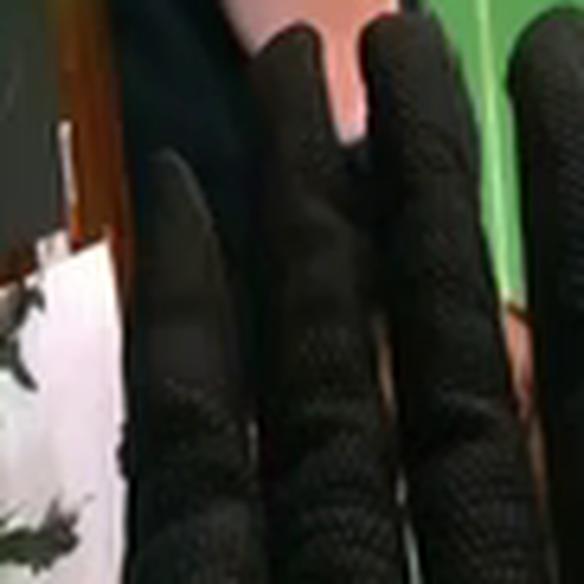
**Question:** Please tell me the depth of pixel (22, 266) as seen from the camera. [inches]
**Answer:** roughly 13.6 in

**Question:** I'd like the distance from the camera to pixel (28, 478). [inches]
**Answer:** roughly 13.0 in

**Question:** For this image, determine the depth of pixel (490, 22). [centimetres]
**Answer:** roughly 130.4 cm

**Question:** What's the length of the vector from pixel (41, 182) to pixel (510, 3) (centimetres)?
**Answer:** roughly 109.3 cm

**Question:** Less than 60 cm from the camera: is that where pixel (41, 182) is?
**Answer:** yes

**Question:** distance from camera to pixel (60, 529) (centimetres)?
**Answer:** roughly 34.8 cm

